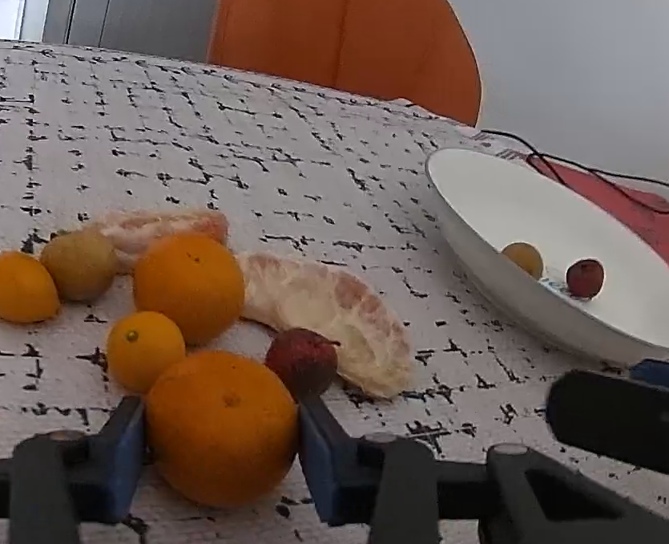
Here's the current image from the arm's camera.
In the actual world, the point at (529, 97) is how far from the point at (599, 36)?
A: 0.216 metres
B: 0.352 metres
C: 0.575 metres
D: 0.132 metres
A

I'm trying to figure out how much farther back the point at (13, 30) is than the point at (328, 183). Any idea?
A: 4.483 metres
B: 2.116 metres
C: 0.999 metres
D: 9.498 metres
C

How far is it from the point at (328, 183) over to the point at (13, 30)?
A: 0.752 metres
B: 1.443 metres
B

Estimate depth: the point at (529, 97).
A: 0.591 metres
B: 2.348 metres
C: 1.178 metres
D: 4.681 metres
C

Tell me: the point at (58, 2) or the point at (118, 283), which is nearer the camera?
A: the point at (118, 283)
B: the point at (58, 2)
A

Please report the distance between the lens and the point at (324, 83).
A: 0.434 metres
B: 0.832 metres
B

